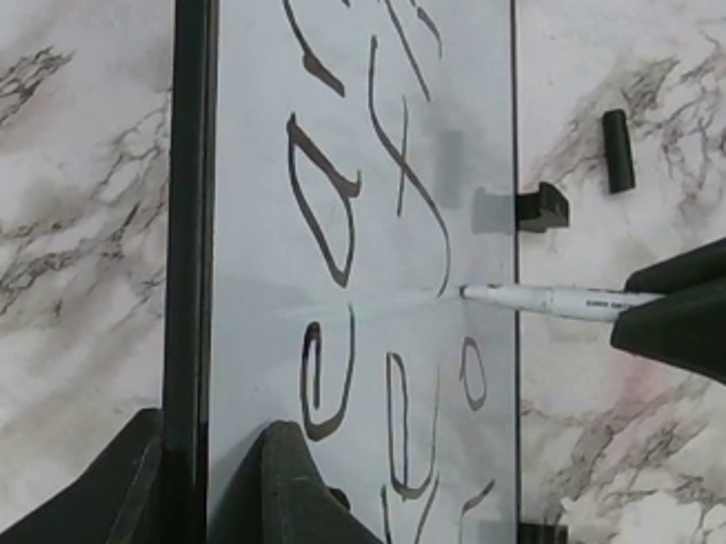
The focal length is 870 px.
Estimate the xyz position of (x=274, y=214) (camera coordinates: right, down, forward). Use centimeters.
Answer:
(-1.6, -1.0, 15.3)

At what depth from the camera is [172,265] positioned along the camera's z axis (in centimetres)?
12.7

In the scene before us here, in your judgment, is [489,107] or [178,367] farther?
[489,107]

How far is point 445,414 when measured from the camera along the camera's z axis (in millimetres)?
273

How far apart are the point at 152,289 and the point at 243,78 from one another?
0.245 metres

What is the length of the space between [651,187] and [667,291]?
205mm

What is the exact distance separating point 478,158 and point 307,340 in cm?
19.4

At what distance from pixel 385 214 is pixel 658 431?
28.0 centimetres

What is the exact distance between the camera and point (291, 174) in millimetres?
162

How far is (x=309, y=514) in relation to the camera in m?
0.099

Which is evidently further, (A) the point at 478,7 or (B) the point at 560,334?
(B) the point at 560,334

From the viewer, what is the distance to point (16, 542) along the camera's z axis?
85mm

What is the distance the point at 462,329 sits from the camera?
0.304 metres

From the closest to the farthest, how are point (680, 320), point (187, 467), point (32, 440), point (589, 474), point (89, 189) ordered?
point (187, 467), point (680, 320), point (32, 440), point (89, 189), point (589, 474)

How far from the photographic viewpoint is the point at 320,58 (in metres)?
0.181

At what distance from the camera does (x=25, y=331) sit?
0.355 meters

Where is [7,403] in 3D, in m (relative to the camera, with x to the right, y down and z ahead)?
(-0.149, 0.055, 0.347)

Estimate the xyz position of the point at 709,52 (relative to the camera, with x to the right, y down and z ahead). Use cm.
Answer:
(17.9, -11.4, 48.9)

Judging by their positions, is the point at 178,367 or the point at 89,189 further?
the point at 89,189

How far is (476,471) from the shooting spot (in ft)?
1.030

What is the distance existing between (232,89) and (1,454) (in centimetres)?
26.3

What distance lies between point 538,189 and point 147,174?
19.0 cm

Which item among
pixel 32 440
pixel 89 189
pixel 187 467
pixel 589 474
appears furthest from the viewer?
pixel 589 474
